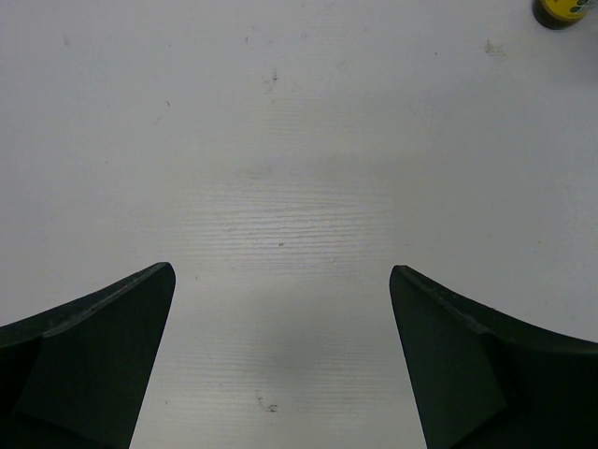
I want to know how far the surface at (x=396, y=192) is from the camera. Tell me briefly.
302 mm from the camera.
Find the distance between the surface at (x=419, y=21) and the camera. Tell me briefly.
Roughly 319 mm from the viewpoint.
Tell me if the surface at (x=555, y=16) is nearer to the camera than 500 mm.
Yes
How far into the scene is the surface at (x=495, y=242), counting from the camera? Tell me briefly.
It's about 296 mm away.
Guess how far the surface at (x=425, y=33) is from the lens. Tell me briefly.
317 mm from the camera.
How far into the scene is the surface at (x=353, y=371), counting from the camera? Tell me briefly.
About 286 mm.
Say the depth of the surface at (x=274, y=21). Tell me briefly.
321 mm.
